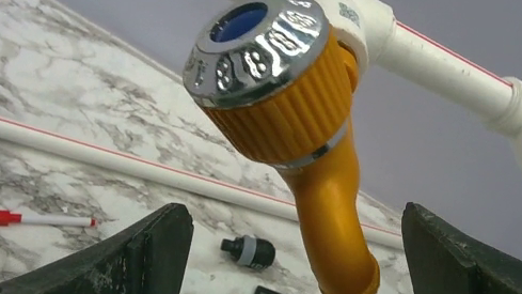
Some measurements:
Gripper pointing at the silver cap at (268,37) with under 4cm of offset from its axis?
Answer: no
